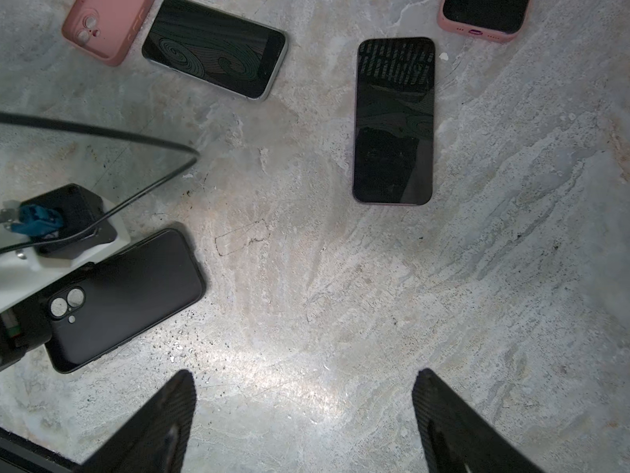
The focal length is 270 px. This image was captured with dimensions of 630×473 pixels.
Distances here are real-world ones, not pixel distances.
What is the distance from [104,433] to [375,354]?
0.21 m

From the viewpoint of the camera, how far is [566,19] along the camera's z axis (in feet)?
0.83

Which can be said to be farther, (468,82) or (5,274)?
(468,82)

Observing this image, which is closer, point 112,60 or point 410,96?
point 410,96

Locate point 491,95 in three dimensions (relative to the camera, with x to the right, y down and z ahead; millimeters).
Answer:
(162, -122, 252)

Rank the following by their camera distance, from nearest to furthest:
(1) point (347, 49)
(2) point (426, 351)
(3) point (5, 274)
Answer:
(3) point (5, 274), (2) point (426, 351), (1) point (347, 49)

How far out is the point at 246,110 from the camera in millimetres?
266

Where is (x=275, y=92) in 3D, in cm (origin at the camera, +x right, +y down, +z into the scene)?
(-4.0, -13.6, 26.5)

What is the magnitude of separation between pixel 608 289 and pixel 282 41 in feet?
1.17

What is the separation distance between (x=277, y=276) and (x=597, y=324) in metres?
0.27

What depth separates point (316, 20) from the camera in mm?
267

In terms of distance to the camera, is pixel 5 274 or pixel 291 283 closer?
pixel 5 274

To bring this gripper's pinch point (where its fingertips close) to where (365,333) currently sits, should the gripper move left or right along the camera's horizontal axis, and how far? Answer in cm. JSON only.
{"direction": "right", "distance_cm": 5.1}

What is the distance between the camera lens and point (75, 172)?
0.27 m

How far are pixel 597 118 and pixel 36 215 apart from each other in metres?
0.43

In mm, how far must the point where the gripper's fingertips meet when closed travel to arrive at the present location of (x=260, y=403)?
184

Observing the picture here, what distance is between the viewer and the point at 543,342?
0.775ft

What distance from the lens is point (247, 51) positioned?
0.26 metres

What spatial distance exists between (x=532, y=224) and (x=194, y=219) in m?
0.31

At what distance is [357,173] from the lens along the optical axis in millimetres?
247

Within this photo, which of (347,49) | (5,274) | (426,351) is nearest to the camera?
(5,274)

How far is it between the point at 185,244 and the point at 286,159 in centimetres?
12.7

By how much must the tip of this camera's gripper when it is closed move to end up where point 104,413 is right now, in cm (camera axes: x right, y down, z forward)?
(-5.1, -0.5, -2.6)

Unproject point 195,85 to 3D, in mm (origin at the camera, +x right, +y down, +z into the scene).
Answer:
(-126, -148, 271)

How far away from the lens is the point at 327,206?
25.4cm

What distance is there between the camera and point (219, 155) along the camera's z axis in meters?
0.26

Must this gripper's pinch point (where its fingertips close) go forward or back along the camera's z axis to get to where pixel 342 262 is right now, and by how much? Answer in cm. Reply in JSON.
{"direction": "forward", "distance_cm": 15.5}
